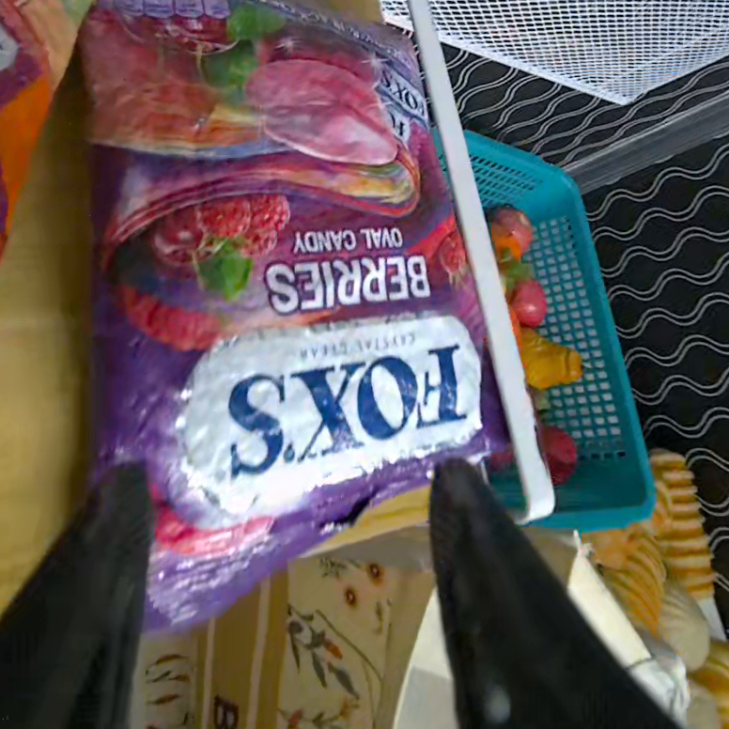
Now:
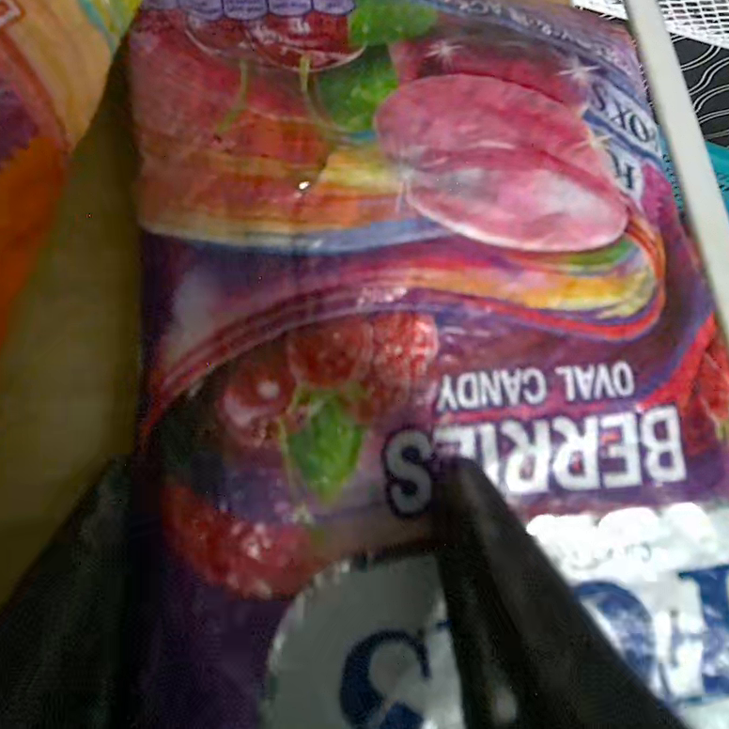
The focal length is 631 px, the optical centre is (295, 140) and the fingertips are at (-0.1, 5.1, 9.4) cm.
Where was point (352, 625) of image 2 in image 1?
[239, 370]
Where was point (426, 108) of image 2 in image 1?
[275, 80]
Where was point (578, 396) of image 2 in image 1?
[373, 246]
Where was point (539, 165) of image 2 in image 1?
[346, 114]
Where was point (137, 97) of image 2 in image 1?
[92, 63]
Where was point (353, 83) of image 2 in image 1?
[230, 63]
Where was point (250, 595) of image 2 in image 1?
[176, 347]
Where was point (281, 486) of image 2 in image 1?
[194, 288]
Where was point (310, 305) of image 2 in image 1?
[209, 189]
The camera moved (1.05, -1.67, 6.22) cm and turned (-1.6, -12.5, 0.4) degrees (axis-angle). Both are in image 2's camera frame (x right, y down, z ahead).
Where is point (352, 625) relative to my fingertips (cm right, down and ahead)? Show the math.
Same point in image 1: (239, 370)
Lens distortion: small
Without the rotation = (239, 370) rotated by (1.6, 12.5, -0.4) degrees = (379, 351)
Shift in y = 351 - 625 = -274 px
Pixels from centre = 351 - 140 = 211 px
Depth = (focal length × move down - pixels from centre × move ahead) / shift = (631 × (-1.67) - 211 × 6.22) / (-274) = (-1053.77 - 1312.42) / (-274) = -2366.19 / (-274) = 8.6 cm
Right of the camera ≈ 0.8 cm
Down from the camera ≈ 6.2 cm
From the fingertips = (right, down, depth) - fingertips = (0.8, 6.2, 8.6) - (-0.1, 5.1, 9.4) = (0.9, 1.1, -0.8) cm
Between the fingers? yes
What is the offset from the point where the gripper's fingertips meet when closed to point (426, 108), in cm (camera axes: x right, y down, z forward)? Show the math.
Same point in image 1: (275, 80)
Lens distortion: small, but non-square pixels can throw off triangulation
Depth by eye ≈ 11.4 cm
Right of the camera = (x - centre x) × depth / focal length = (426 - 295) × 11.4 / 631 = 2.4 cm
Down from the camera = (y - centre y) × depth / focal length = (108 - 140) × 11.4 / 631 = -0.6 cm
From the fingertips = (right, down, depth) - fingertips = (2.4, -0.6, 11.4) - (-0.1, 5.1, 9.4) = (2.5, -5.7, 2.0) cm
Between the fingers? no
